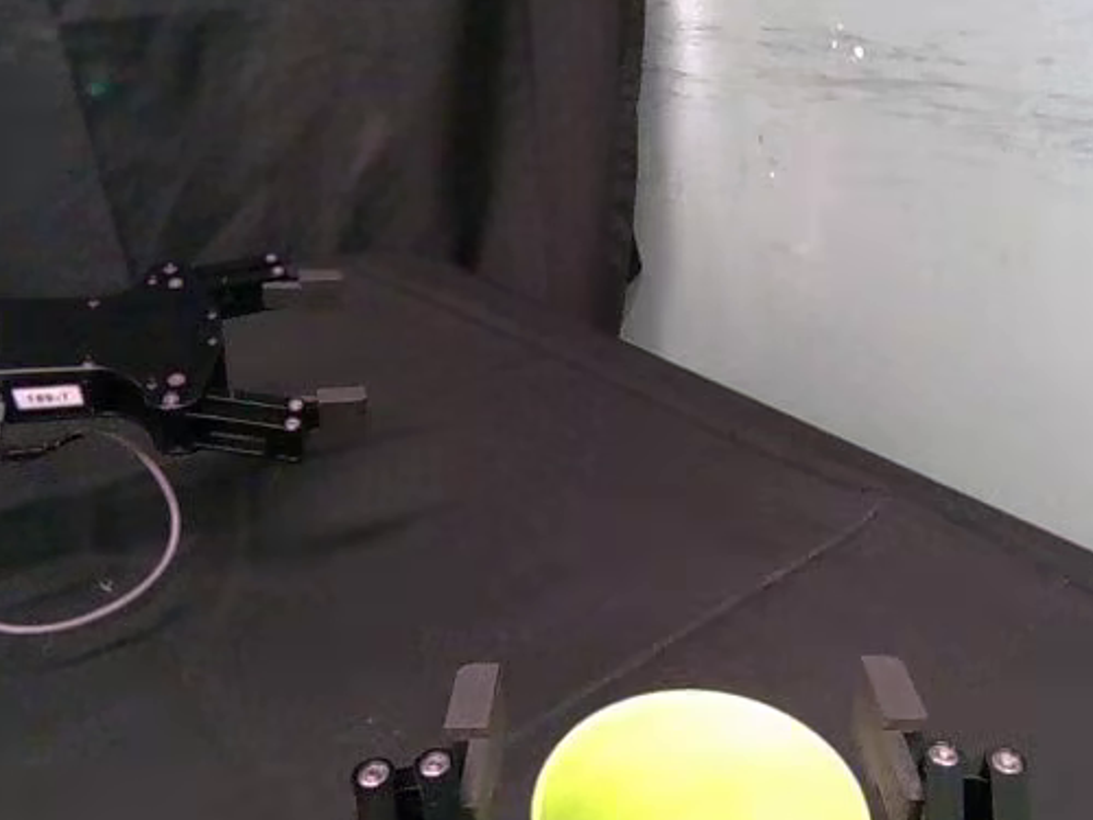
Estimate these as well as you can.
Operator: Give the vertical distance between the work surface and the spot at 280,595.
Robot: 0 millimeters
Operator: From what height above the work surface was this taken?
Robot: 230 millimeters
